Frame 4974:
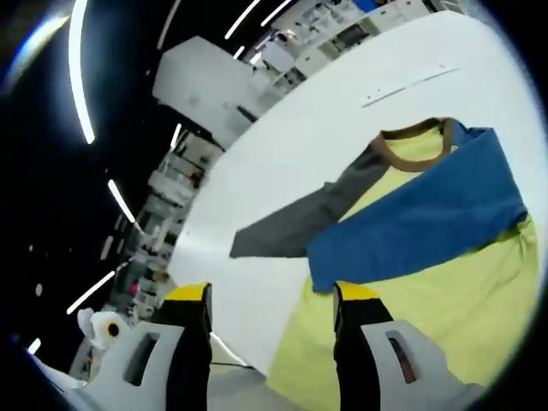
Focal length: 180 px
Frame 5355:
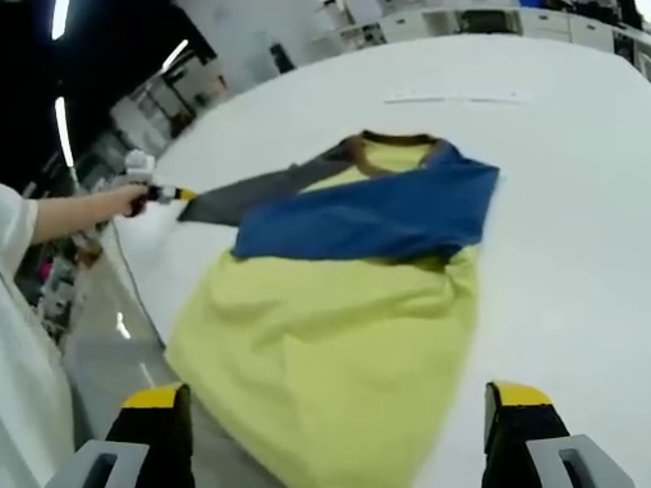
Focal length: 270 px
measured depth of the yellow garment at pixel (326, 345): 23.1 centimeters.
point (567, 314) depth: 14.8 centimeters.
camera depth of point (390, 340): 20.9 centimeters.
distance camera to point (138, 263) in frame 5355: 59.6 centimeters.
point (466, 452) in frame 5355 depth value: 12.9 centimeters.
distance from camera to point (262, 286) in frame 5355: 30.4 centimeters.
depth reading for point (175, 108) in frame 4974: 276.8 centimeters.
